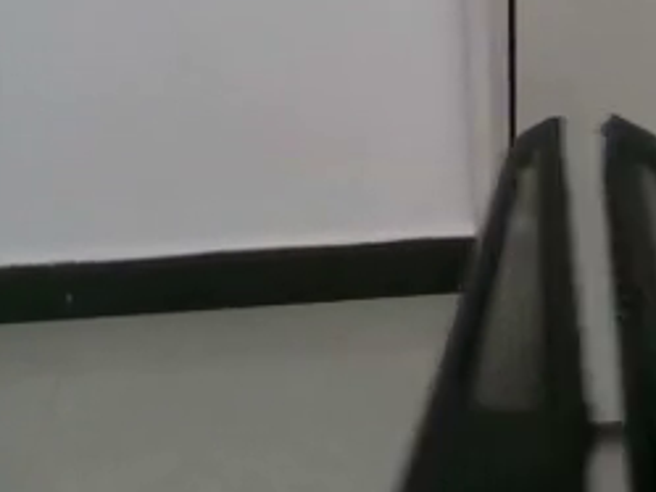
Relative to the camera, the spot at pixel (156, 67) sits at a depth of 53.2 centimeters.
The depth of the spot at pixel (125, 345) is 64.2 centimeters.
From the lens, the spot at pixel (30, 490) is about 58.3 centimeters away.
